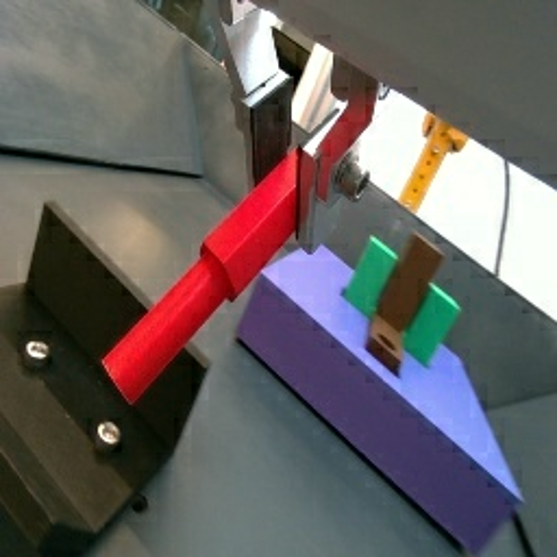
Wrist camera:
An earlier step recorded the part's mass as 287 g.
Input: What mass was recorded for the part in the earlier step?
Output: 287 g
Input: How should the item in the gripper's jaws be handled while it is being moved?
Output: Grip firmly and move slowly
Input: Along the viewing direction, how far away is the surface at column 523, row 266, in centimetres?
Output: 91.1
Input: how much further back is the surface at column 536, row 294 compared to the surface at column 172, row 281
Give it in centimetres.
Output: 60.1
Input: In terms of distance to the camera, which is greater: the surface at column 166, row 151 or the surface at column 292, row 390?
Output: surface at column 166, row 151
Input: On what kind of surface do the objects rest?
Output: A smooth grey surface
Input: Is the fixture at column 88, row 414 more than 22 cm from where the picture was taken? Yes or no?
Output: no
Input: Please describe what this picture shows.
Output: A metal gripper holds a red peg-like part above a grey surface, with a black bracket on the left and a purple block bearing green and brown pieces on the right.
